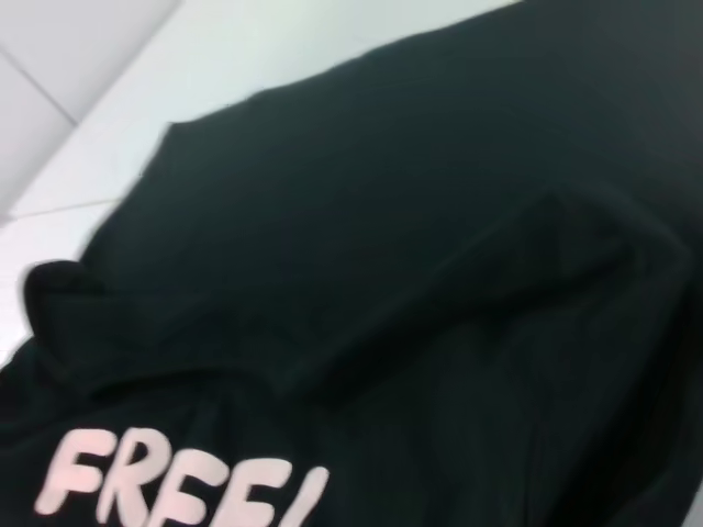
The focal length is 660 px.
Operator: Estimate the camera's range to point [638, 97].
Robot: 36.5 cm.
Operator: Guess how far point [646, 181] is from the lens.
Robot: 32.3 cm.
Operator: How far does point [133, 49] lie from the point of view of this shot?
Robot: 102.7 cm.
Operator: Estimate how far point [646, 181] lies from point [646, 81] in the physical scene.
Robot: 8.0 cm.
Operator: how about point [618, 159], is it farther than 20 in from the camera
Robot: No.
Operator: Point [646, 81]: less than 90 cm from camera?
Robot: Yes.
